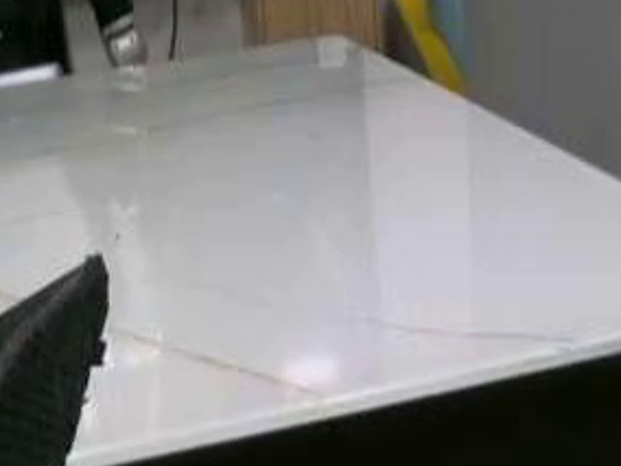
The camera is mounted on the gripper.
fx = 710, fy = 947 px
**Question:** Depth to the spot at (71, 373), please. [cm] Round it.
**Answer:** 11

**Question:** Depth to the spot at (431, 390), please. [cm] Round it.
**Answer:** 19

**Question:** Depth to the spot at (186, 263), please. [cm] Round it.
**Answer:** 28

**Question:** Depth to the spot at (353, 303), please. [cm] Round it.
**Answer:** 24

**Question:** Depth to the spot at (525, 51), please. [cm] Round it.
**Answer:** 143

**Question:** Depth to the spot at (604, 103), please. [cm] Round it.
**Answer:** 118

